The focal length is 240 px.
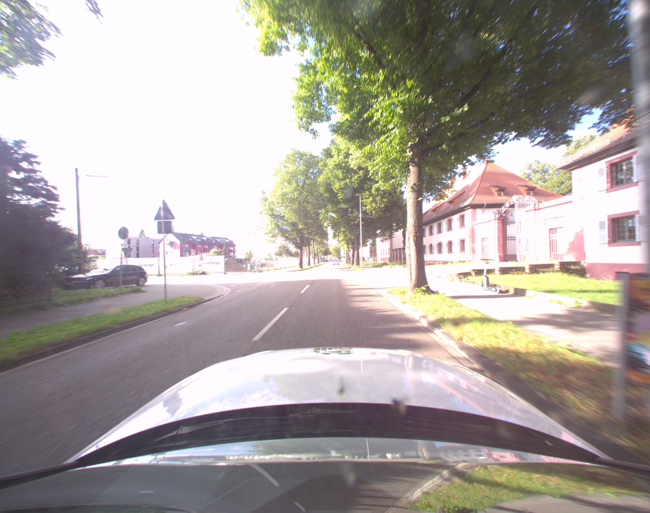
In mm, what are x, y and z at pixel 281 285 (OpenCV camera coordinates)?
(-2753, 1705, 13924)

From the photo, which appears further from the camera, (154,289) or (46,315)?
(154,289)

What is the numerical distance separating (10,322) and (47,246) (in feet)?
13.2

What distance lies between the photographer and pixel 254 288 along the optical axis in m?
13.0

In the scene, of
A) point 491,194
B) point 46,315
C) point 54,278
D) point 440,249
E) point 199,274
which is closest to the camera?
point 46,315

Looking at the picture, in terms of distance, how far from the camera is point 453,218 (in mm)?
31314

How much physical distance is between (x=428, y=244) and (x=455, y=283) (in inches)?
1198

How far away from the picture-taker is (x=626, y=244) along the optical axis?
1274cm

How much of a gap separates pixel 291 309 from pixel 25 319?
707 centimetres

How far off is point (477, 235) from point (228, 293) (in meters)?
26.1

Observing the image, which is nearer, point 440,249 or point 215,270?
point 215,270

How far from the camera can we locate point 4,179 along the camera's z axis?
743cm

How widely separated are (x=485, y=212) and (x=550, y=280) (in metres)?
17.6

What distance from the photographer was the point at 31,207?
7979mm

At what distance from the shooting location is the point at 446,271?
1761cm

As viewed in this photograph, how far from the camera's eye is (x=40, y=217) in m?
7.80

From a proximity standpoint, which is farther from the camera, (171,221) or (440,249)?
(440,249)

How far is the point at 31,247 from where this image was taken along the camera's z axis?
7931 mm

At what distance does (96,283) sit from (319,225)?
39.7 meters

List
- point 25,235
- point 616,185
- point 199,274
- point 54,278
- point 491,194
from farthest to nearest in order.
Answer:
point 491,194
point 199,274
point 616,185
point 54,278
point 25,235

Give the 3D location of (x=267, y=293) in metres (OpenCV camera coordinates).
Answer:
(-2.73, 1.67, 10.63)

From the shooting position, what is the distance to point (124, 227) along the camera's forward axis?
11177 mm

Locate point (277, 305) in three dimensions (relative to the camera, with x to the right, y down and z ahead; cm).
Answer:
(-168, 162, 787)
